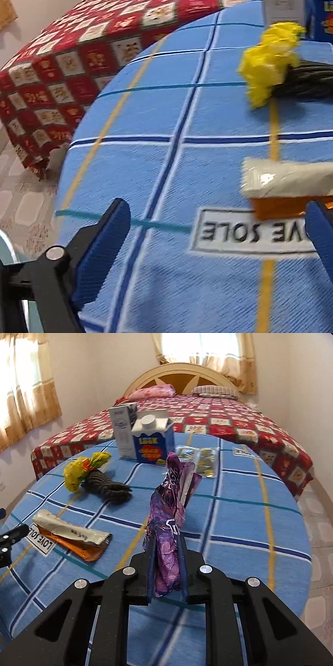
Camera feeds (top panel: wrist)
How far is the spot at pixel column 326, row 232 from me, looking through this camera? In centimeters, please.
8.1cm
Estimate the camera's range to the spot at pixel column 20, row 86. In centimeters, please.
78.6cm
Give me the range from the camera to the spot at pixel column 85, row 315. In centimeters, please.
13.8cm
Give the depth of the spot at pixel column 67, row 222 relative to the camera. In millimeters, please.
192mm
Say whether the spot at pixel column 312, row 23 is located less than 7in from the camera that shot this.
no
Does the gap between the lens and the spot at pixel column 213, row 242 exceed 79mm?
yes
